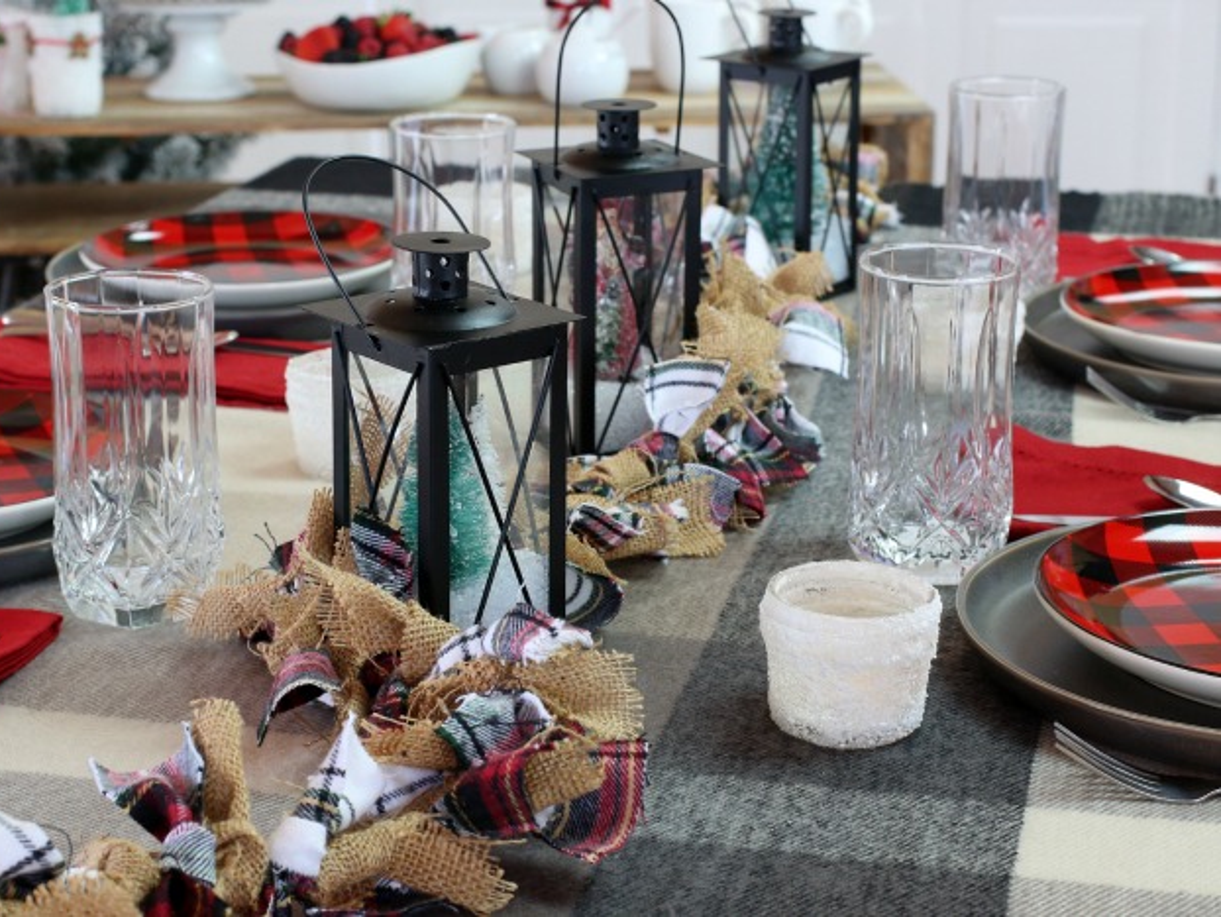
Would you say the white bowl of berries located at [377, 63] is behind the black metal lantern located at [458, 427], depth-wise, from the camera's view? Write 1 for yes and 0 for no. 1
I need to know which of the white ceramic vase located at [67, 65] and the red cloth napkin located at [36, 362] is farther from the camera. The white ceramic vase
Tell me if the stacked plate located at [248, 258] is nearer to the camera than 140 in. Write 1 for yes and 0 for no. 1
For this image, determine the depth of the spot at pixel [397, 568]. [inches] 54.0 in
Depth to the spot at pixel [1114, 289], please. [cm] 182.6 cm
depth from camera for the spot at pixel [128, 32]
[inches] 161.1 in
